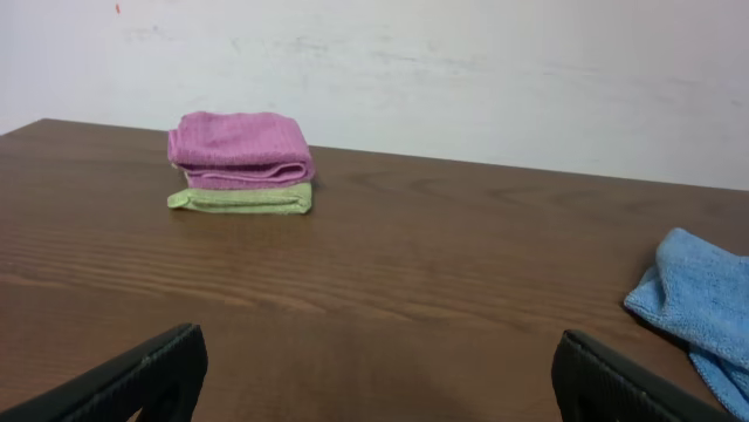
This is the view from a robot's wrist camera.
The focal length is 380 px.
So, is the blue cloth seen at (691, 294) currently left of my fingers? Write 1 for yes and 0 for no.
0
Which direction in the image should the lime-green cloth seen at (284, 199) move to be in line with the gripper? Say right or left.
right
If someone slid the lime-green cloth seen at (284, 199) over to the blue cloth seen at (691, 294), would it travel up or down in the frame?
down
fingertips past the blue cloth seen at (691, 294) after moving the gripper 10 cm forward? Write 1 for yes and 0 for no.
0
